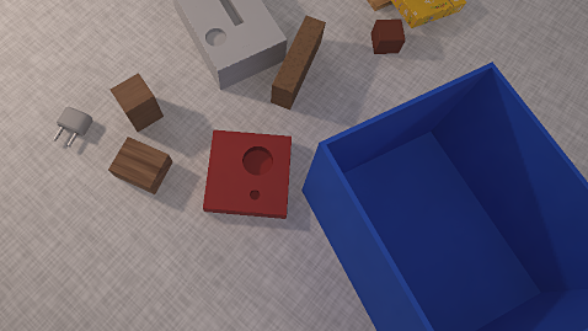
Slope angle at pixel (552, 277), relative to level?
90°
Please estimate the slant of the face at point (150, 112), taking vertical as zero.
0°
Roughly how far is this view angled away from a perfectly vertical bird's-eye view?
18°
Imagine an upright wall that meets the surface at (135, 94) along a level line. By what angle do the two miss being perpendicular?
0°
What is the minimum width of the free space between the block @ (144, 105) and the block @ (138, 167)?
1.6 centimetres
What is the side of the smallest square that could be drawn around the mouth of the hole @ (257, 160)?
3.5 centimetres
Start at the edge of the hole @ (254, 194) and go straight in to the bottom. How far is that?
0.6 centimetres
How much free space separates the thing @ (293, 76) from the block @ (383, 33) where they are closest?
6.7 centimetres
